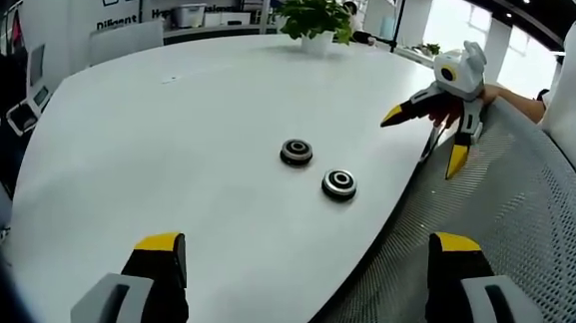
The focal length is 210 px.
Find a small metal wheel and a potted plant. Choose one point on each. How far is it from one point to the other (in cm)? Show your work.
Small metal wheel: pixel (337, 183), depth ≈ 24.9 cm
Potted plant: pixel (315, 19), depth ≈ 79.8 cm
Gap in the image plane ≈ 56.9 cm
Depth gap = 79.8 − 24.9 = 54.9 cm
Distance = √(gap in the image plane² + depth gap²) = √(56.9² + 54.9²) = 79.1 cm
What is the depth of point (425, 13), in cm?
426.7
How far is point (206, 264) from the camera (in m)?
0.15
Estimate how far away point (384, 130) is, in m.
0.42
